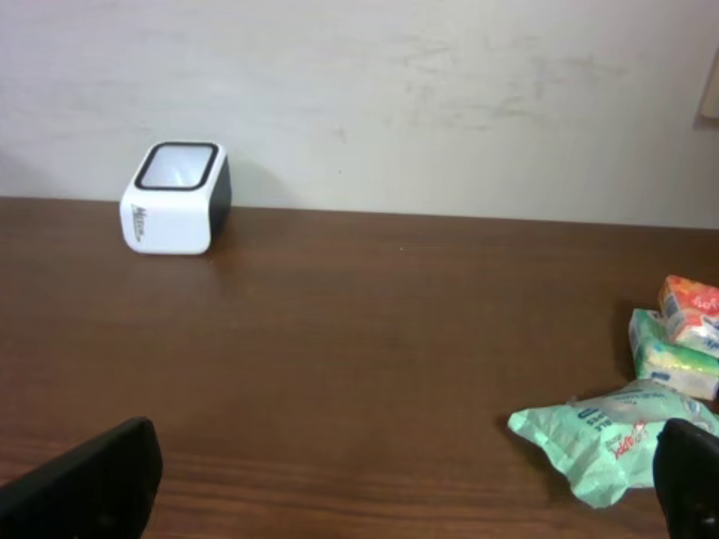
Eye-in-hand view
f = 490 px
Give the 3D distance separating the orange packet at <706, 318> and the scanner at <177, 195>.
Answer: 48.2 centimeters
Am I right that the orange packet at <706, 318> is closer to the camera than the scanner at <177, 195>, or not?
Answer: yes
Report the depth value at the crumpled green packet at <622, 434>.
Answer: 25.5 centimeters
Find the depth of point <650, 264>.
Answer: 50.5 centimeters
